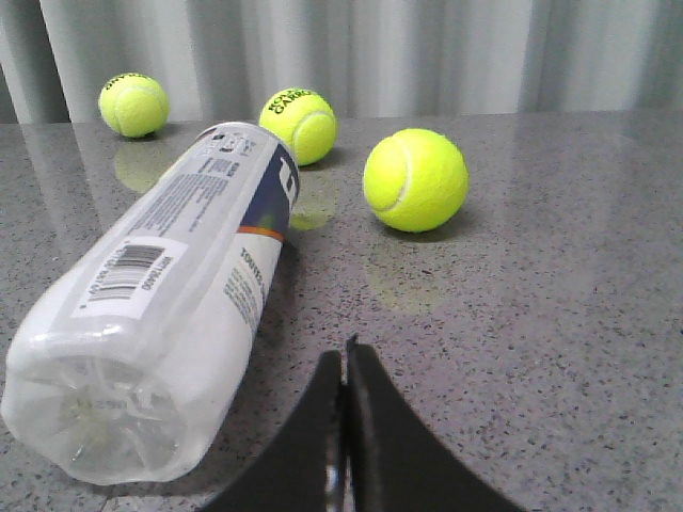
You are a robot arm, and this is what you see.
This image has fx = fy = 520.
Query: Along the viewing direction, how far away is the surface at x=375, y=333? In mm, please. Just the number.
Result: 249
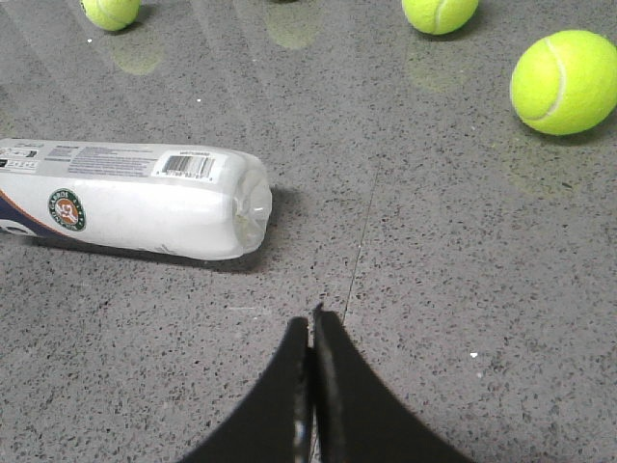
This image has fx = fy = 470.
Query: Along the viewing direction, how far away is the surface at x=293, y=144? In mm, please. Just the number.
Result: 391
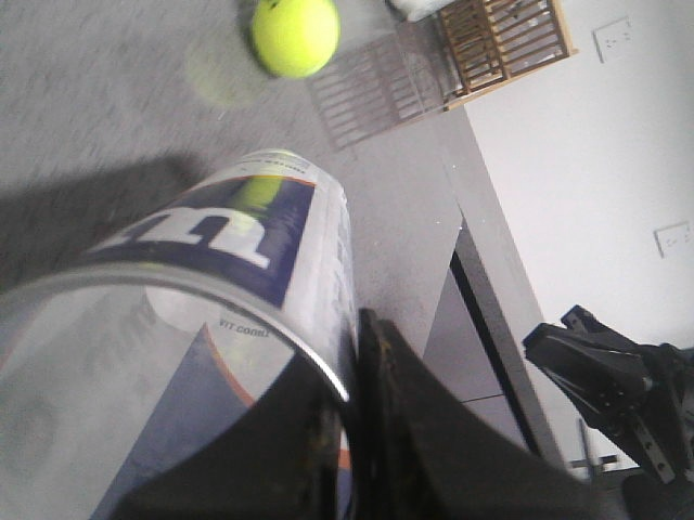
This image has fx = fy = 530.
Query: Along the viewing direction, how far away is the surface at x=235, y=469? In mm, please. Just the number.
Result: 60
